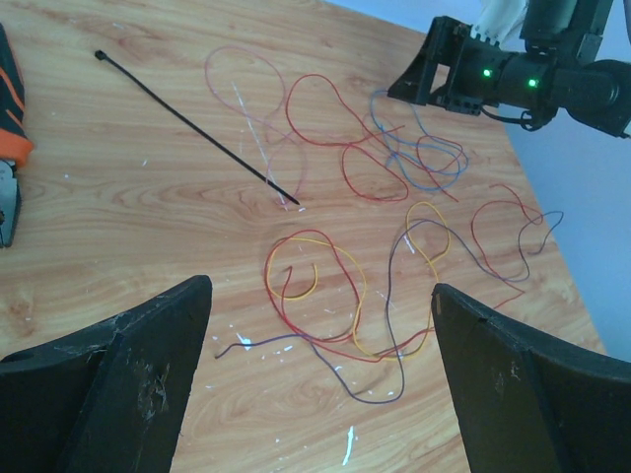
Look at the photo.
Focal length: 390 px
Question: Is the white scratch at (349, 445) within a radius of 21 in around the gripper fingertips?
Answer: Yes

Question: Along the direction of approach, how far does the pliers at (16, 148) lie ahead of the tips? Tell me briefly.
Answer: Around 6.0 in to go.

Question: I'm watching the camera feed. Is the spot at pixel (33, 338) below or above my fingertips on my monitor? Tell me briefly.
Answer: The spot at pixel (33, 338) appears below the fingertips in the image.

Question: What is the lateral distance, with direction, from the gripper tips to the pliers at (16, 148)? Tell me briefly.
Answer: Approximately 9.3 in left.

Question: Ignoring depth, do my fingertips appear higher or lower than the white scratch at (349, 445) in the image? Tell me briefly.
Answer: In the image, the fingertips appear higher than the white scratch at (349, 445).

